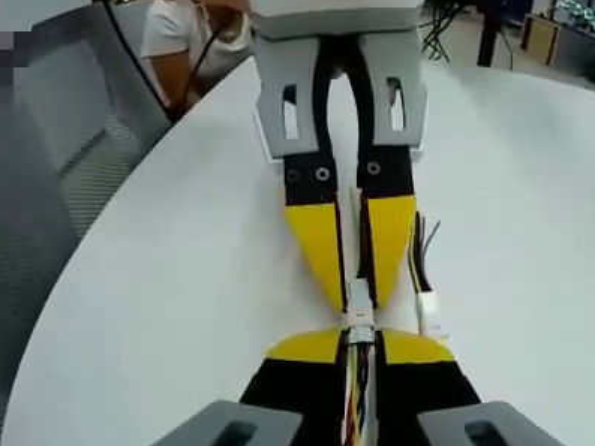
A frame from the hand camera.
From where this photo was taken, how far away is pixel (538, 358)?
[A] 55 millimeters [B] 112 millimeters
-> B
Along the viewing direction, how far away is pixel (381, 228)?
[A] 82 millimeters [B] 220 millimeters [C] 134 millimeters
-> C
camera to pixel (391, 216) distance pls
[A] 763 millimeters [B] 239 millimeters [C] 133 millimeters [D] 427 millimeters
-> C
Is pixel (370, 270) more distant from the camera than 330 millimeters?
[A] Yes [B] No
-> B
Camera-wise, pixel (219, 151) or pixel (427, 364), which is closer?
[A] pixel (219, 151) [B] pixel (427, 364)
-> B
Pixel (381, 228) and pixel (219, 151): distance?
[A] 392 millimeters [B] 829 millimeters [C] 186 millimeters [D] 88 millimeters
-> C
